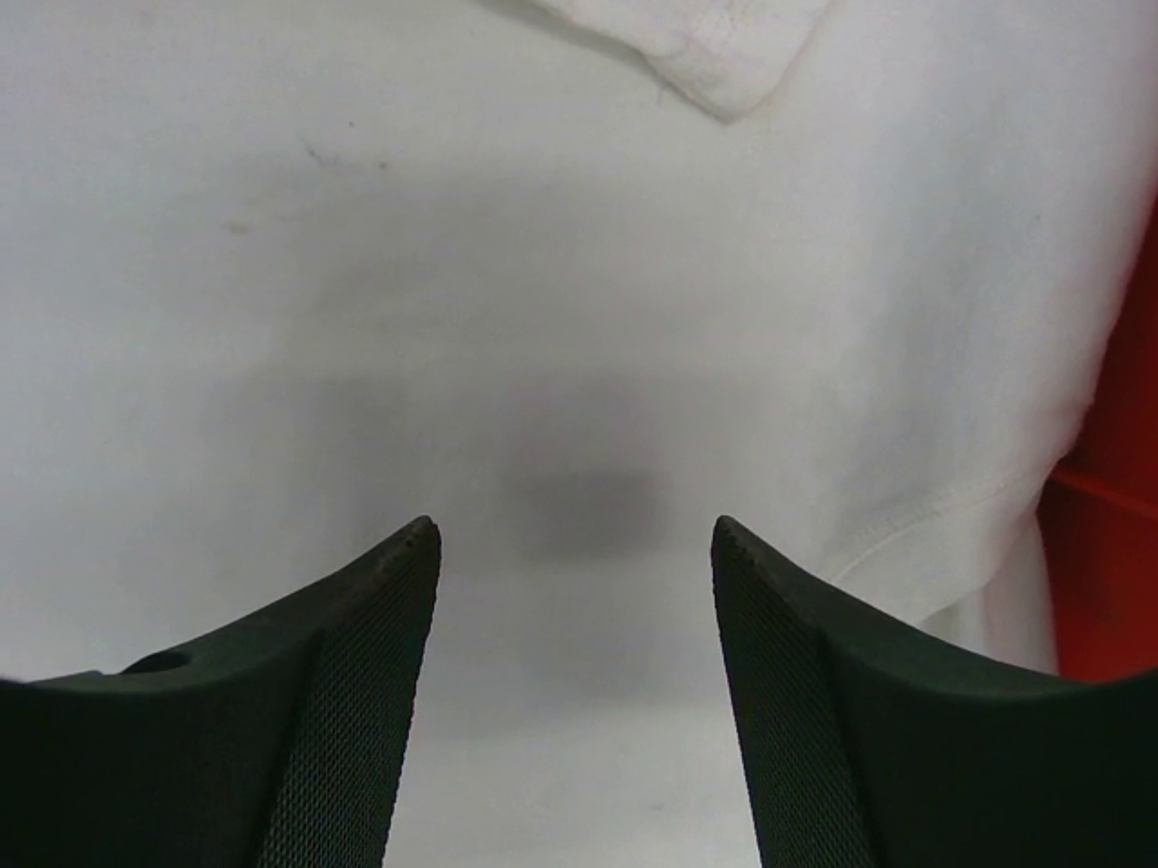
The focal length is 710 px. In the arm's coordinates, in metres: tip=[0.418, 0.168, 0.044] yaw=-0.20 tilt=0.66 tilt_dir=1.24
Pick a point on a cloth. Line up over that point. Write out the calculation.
Cloth: at (355, 266)
Going straight down, the gripper lands at: (562, 493)
Gap right in the picture ≈ -0.047 m
Gap up in the picture ≈ 0.055 m
Picture right, in the arm's axes = (cos(yaw), sin(yaw)) = (cos(-0.20), sin(-0.20)) = (0.980, -0.199)
Picture up, in the arm's axes = (-sin(yaw), cos(yaw)) = (0.199, 0.980)
Move = gap right · picture right + gap up · picture up = -0.047 · (0.980, -0.199) + 0.055 · (0.199, 0.980) = (-0.035, 0.063) m
Target = tip + move = (0.418, 0.168) + (-0.035, 0.063) = (0.383, 0.231) m
Distance to move = √((-0.035)² + 0.063²) = 0.072 m
Lined up already (within 0.02 m)? 0.072 ≥ 0.02, so no
